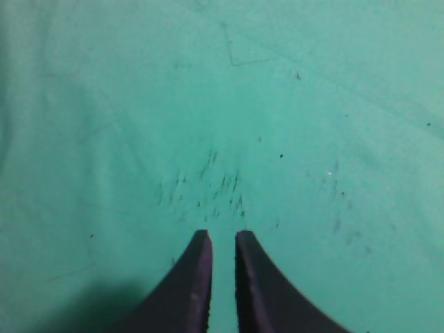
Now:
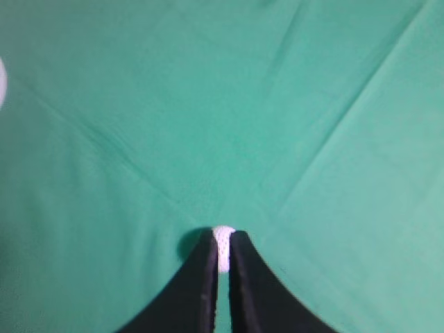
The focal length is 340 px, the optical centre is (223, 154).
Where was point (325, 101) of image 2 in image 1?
out of view
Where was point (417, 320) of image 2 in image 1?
[371, 46]
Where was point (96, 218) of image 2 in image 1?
out of view
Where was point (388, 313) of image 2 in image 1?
[330, 42]
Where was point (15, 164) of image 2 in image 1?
out of view
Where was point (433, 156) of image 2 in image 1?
out of view
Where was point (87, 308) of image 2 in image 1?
out of view
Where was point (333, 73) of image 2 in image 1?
out of view
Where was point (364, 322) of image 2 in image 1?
[297, 58]
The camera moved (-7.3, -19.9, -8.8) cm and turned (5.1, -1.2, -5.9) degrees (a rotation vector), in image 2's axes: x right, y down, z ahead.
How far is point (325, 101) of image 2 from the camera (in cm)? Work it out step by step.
In image 1: out of view, so can't triangulate
Depth ≈ 37.0 cm
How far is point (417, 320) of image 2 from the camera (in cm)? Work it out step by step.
In image 1: (371, 46)
Lens distortion: small
Corrected for the turn = (371, 46) rotated by (-5.1, 1.2, 5.9) degrees = (385, 93)
Shift in y = 93 − 320 = -227 px
Pixels from centre = 93 − 154 = -61 px
Depth = (focal length × move down − pixels from centre × move ahead) / shift = (340 × (-19.9) − (-61) × (-8.8)) / (-227) = (-6766 − 536.8) / (-227) = -7302.8 / (-227) = 32.2 cm
